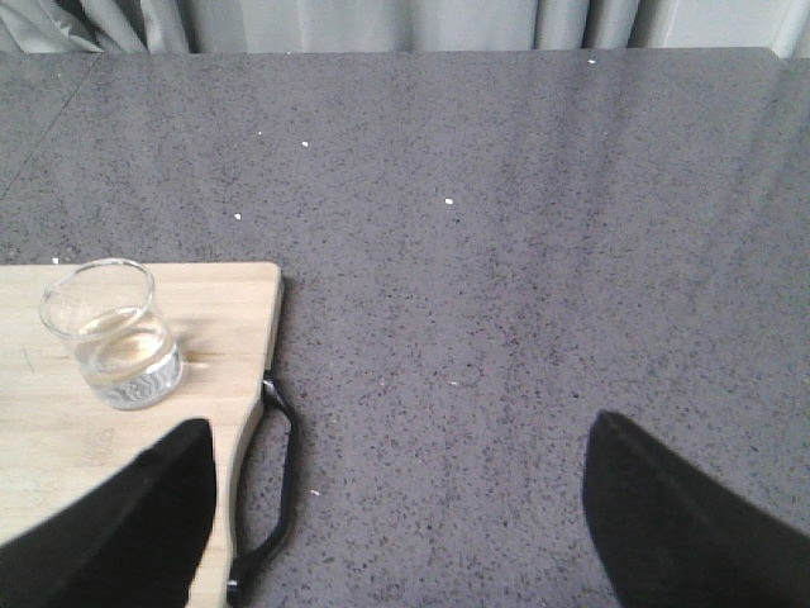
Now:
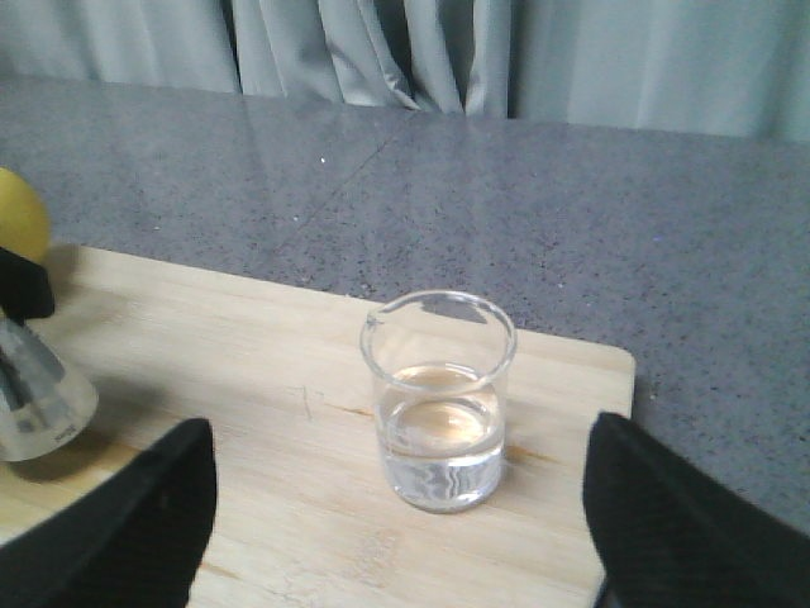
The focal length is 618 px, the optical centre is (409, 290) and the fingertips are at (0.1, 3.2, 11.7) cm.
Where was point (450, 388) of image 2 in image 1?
[121, 326]
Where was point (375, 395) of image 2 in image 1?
[69, 350]
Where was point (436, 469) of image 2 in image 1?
[134, 381]
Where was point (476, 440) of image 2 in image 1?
[154, 353]
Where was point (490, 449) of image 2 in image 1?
[163, 356]
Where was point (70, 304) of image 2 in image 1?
out of view
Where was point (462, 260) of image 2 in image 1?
[155, 208]
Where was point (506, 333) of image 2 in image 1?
[145, 277]
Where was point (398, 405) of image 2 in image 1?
[96, 348]
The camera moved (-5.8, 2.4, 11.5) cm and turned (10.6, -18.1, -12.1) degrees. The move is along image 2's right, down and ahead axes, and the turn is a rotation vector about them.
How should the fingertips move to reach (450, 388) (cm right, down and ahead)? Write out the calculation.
In image 1: (121, 326)
Lens distortion: small
Corrected for the turn = (121, 326) rotated by (-10.6, 18.1, 12.1) degrees = (318, 397)
Parallax in x = 318 - 450 = -132 px
Pixels from centre = 318 - 409 = -91 px
Depth = (focal length · move right - pixels from centre · move ahead) / parallax = (618 · (-5.8) - (-91) · 11.5) / (-132) = (-3584.4 - (-1046.5)) / (-132) = -2537.9 / (-132) = 19.2 cm
Right of the camera = (x - centre x) · depth / focal length = (450 - 409) · 19.2 / 618 = 1.3 cm
Down from the camera = (y - centre y) · depth / focal length = (388 - 290) · 19.2 / 618 = 3.0 cm
From the fingertips = (right, down, depth) - fingertips = (1.3, 3.0, 19.2) - (0.1, 3.2, 11.7) = (1.2, -0.2, 7.5) cm
Would closing now pinch that exact spot? no
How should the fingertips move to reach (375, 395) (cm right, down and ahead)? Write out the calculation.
In image 1: (69, 350)
Lens distortion: small
Corrected for the turn = (69, 350) rotated by (-10.6, 18.1, 12.1) degrees = (270, 407)
Parallax in x = 270 - 375 = -105 px
Pixels from centre = 270 - 409 = -139 px
Depth = (focal length · move right - pixels from centre · move ahead) / parallax = (618 · (-5.8) - (-139) · 11.5) / (-105) = (-3584.4 - (-1598.5)) / (-105) = -1985.9 / (-105) = 18.9 cm
Right of the camera = (x - centre x) · depth / focal length = (375 - 409) · 18.9 / 618 = -1.0 cm
Down from the camera = (y - centre y) · depth / focal length = (395 - 290) · 18.9 / 618 = 3.2 cm
From the fingertips = (right, down, depth) - fingertips = (-1.0, 3.2, 18.9) - (0.1, 3.2, 11.7) = (-1.1, 0.0, 7.2) cm
Would closing now pinch that exact spot? no
